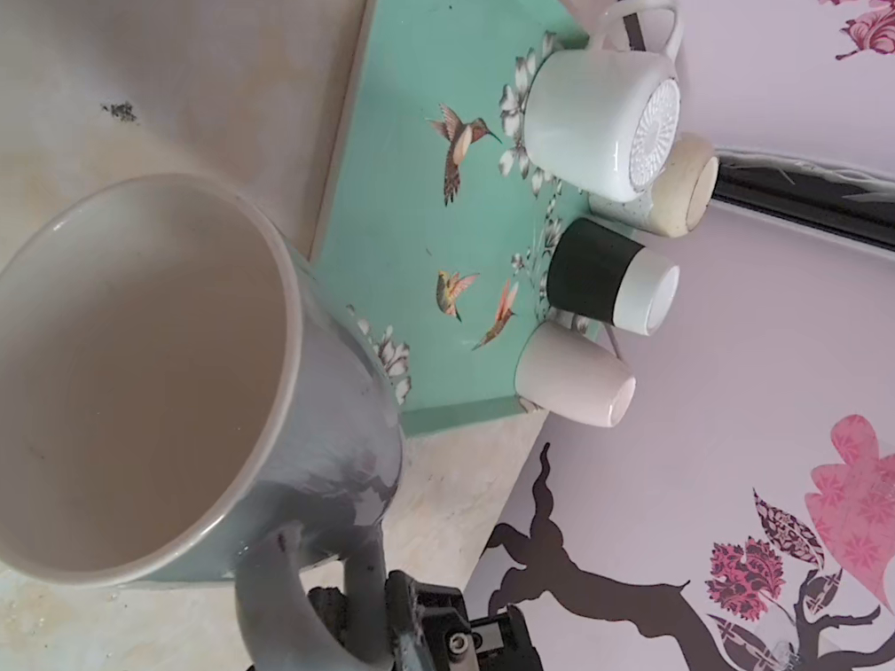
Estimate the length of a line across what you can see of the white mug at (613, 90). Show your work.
Actual size: about 10.3 cm
Edges: (538, 72), (678, 107)
Apparent size = sqrt((678 - 538)^2 + (107 - 72)^2) = 144 px
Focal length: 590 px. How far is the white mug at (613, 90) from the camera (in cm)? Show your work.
Depth = focal length * actual size / apparent size = 590 * 10.3 / 144 = 42.2 cm
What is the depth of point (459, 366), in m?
0.52
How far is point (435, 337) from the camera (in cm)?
47.0
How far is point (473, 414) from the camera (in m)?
0.55
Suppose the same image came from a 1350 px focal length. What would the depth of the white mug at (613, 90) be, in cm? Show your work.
Depth = focal length * actual size / apparent size = 1350 * 10.3 / 144 = 96.6 cm
